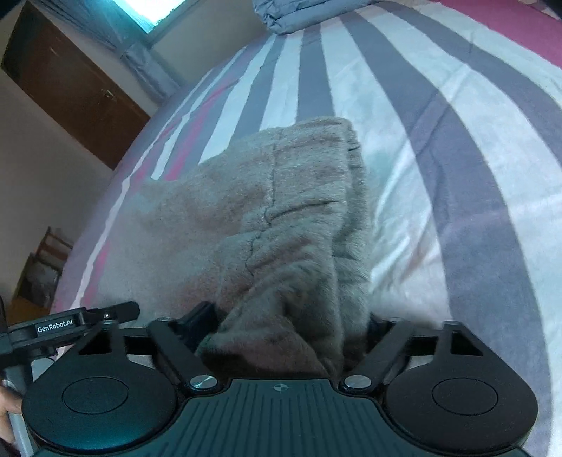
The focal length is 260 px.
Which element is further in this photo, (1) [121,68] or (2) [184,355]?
(1) [121,68]

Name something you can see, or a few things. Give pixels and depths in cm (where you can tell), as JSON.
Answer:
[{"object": "wooden chair", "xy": [54, 251]}, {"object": "brown wooden door", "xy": [70, 81]}, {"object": "pants", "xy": [281, 218], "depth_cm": 13.0}]

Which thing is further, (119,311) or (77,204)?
(77,204)

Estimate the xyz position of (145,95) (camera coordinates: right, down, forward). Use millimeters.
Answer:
(-1016, -1100, 1510)

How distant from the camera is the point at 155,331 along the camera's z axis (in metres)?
0.080

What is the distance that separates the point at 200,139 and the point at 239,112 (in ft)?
0.276

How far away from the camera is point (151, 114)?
5.458 feet

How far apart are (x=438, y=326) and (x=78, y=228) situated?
253.7 cm

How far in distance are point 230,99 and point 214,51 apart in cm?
127.1

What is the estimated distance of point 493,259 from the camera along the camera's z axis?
0.095 metres

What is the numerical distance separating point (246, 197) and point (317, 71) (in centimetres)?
26.6

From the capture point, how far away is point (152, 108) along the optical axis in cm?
161.6

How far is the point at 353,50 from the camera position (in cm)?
28.6

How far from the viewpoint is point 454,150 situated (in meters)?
0.133

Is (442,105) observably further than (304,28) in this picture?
No

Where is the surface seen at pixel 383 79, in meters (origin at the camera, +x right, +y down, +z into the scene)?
(0.103, -0.168, 0.213)

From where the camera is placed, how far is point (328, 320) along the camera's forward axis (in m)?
0.098

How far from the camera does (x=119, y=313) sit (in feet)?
0.572
